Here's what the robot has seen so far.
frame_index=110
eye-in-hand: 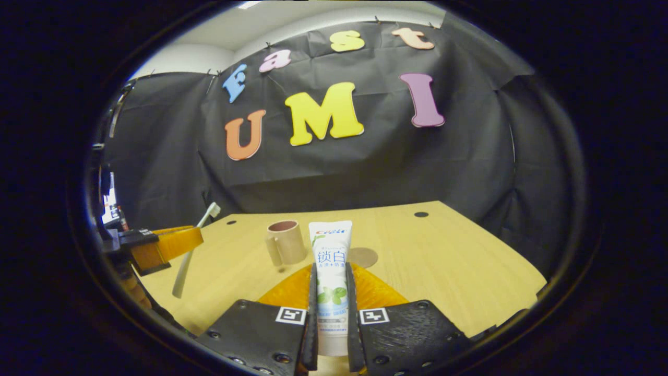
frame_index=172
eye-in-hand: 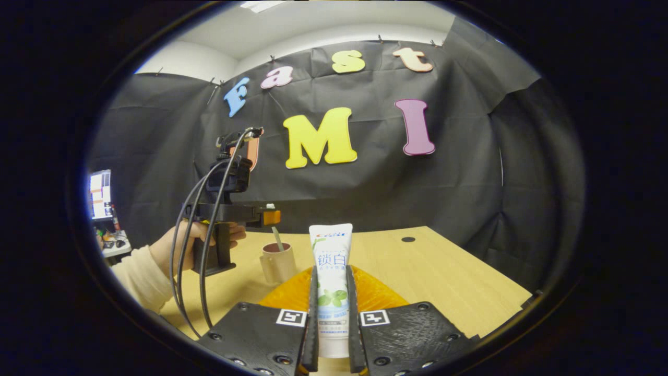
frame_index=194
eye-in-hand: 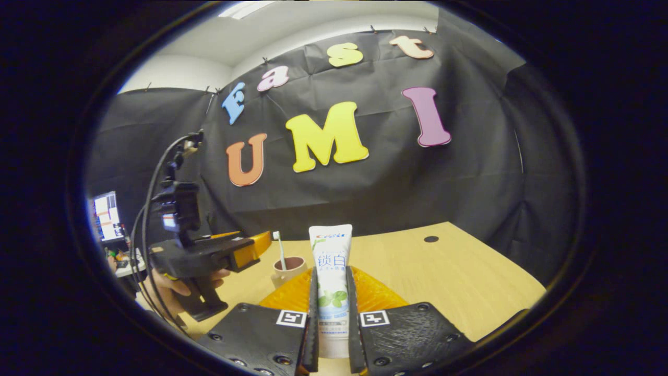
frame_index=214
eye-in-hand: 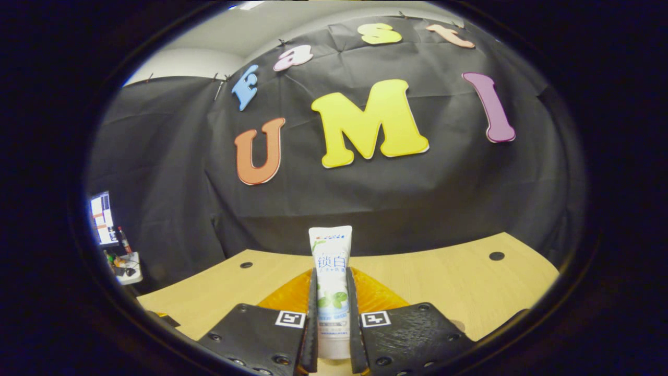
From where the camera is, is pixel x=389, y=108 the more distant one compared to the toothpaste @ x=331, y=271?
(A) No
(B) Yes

B

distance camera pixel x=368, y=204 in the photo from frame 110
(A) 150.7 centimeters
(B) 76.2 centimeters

B

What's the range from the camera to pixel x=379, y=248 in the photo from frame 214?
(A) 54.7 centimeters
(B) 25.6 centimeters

A

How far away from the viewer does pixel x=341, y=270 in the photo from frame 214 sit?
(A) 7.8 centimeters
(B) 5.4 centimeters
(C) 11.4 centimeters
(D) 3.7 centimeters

C

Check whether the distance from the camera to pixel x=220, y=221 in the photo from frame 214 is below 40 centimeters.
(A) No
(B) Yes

A

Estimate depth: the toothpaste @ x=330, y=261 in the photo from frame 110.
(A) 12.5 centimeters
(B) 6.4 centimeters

A

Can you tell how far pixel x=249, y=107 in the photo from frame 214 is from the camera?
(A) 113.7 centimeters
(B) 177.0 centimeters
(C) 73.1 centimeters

C

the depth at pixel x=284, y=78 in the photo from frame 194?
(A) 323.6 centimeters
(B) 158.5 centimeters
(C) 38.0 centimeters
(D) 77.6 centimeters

D

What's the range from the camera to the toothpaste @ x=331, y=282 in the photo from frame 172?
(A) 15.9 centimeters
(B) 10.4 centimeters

B

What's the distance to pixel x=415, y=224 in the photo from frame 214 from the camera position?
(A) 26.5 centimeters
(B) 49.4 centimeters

B

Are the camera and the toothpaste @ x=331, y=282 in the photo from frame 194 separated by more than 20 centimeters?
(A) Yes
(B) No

B

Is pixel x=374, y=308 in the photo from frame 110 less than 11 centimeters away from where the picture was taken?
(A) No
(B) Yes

B

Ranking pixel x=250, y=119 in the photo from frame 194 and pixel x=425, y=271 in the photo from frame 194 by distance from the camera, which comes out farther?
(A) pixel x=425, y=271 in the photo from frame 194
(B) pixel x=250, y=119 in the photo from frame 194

B

